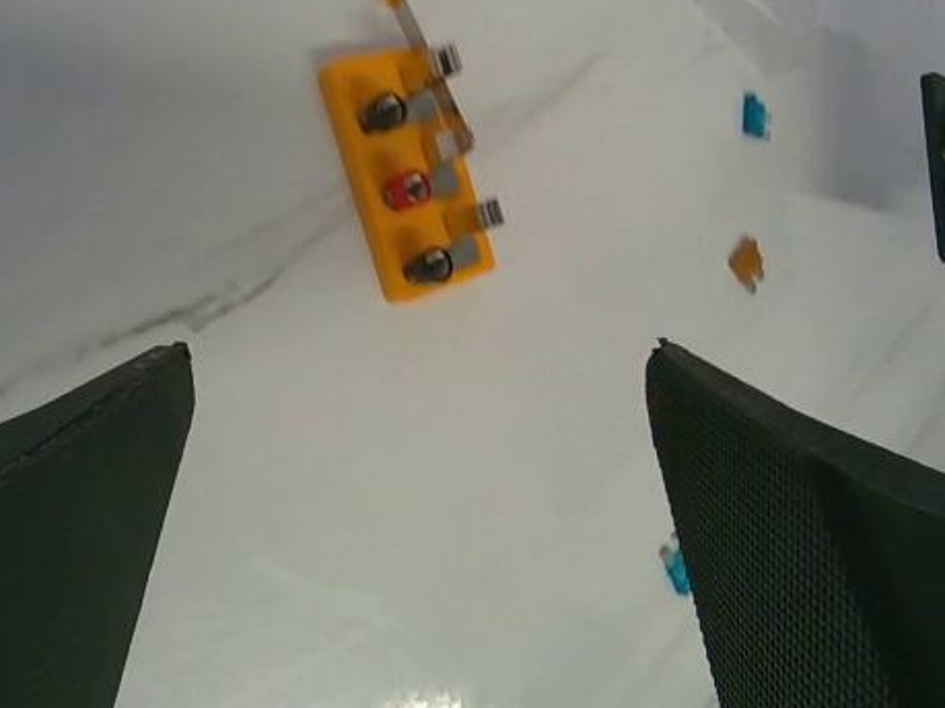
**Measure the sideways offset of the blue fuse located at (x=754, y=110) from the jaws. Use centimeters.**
16 cm to the right

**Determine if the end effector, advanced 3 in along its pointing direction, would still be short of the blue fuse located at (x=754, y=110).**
yes

